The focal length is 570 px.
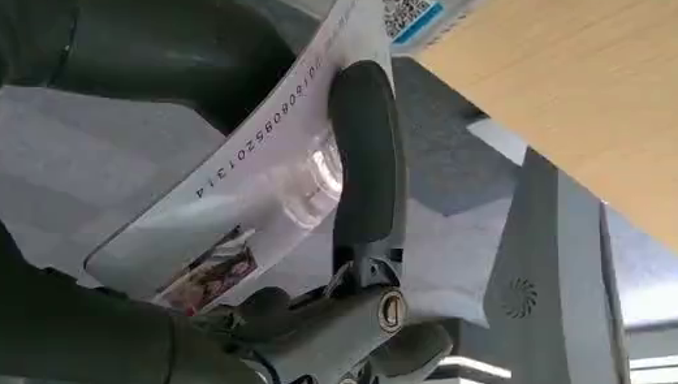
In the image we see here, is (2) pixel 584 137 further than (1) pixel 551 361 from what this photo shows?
No

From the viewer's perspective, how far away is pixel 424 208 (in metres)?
2.051

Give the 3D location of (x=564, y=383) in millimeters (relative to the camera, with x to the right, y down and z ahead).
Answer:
(437, 372, 1077)

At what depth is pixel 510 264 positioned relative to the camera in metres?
1.288

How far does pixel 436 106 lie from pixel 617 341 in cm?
74.0

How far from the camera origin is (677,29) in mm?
210

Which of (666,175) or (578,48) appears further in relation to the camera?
(666,175)

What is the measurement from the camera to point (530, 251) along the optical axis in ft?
4.130

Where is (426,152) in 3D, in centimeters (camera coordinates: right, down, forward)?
(26.5, -11.8, 170.7)

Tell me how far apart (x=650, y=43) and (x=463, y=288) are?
106.09 inches

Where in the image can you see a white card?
(253, 192)

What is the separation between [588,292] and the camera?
125.5cm

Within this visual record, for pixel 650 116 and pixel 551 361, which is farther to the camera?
pixel 551 361

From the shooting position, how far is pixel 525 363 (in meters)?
1.158

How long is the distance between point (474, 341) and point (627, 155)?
324.6cm

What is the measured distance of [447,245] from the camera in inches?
92.59

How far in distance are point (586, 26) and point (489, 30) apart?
0.036 meters

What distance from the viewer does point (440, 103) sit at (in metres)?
1.478
